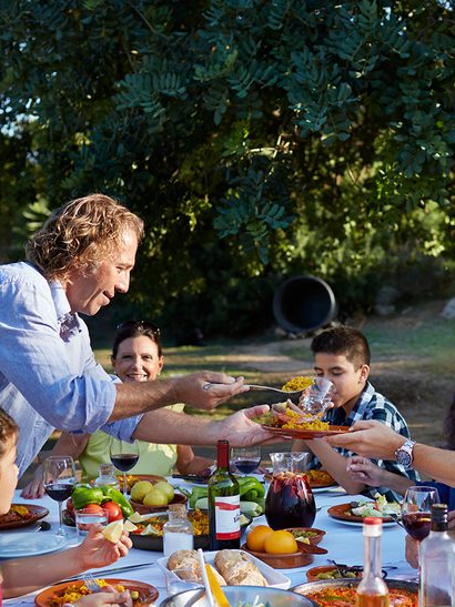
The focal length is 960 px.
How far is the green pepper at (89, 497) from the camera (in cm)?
365.0
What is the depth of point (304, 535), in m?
3.49
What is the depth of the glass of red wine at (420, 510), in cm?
284.2
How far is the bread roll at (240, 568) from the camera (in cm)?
275.0
